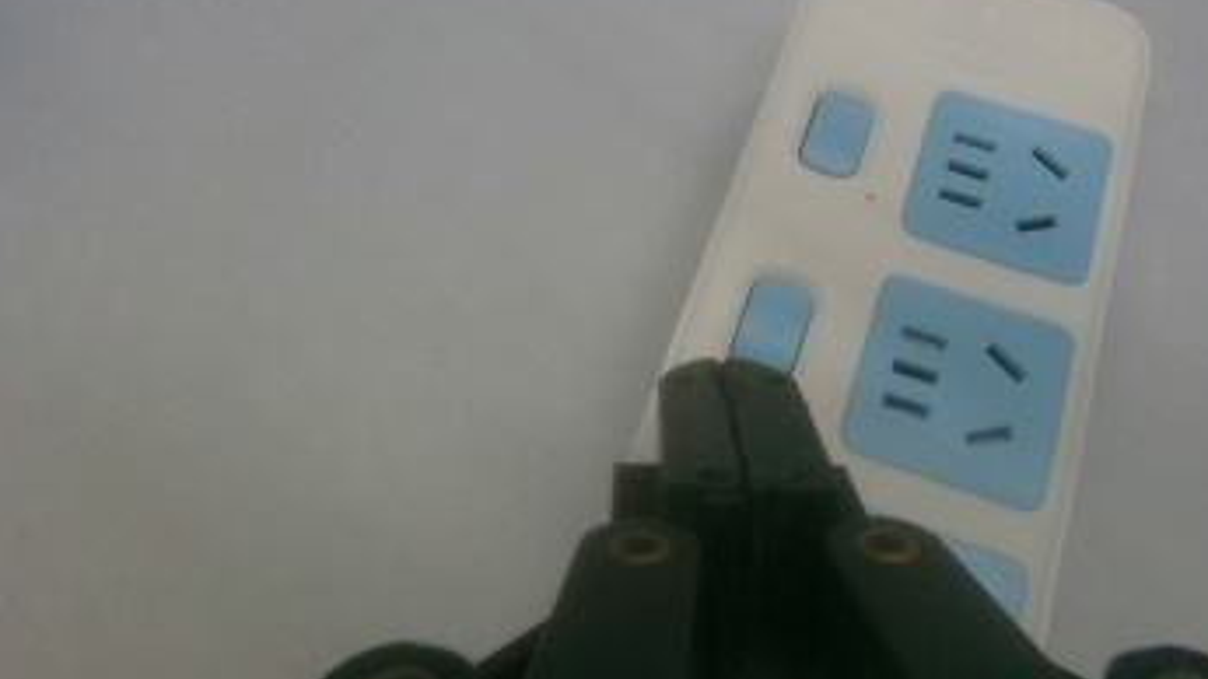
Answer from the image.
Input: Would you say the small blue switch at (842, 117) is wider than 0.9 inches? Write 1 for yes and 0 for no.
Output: 0
